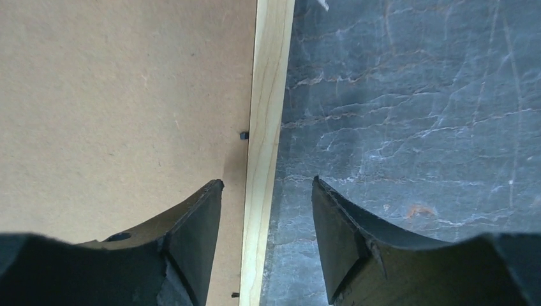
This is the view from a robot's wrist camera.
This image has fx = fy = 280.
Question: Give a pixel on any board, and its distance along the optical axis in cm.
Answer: (122, 95), 14.1 cm

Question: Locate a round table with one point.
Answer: This image doesn't seem to have a round table in it.

